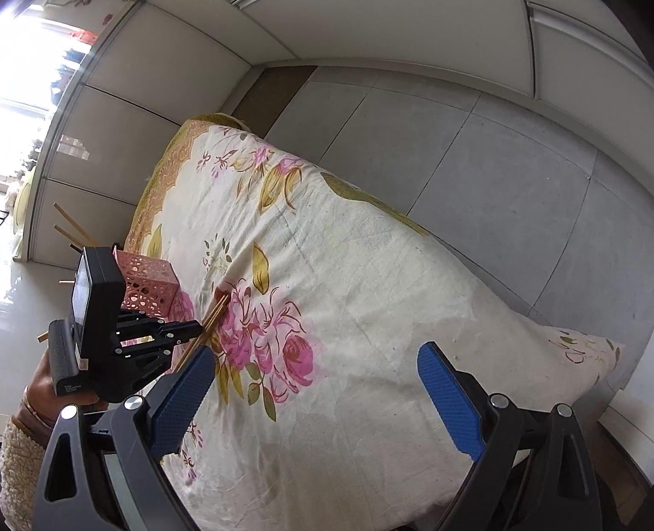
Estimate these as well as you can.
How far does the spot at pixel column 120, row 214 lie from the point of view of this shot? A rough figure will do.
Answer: around 0.90 metres
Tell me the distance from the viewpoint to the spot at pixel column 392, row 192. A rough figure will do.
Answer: around 0.54 metres
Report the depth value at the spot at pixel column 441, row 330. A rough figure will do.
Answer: around 0.14 metres
